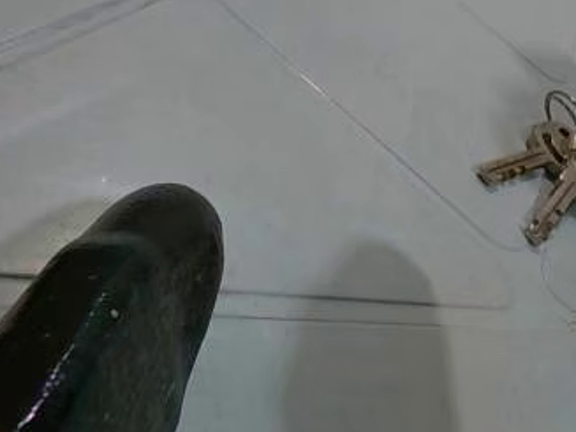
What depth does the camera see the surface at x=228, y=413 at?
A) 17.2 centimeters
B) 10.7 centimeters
B)
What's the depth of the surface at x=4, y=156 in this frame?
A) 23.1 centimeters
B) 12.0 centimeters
B)
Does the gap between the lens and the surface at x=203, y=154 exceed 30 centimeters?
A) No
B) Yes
A)
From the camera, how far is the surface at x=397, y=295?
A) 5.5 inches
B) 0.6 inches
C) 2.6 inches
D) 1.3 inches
A)
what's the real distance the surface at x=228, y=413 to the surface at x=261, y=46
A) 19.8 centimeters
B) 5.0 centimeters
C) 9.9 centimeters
C)
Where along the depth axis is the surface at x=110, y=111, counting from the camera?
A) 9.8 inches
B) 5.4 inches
B)
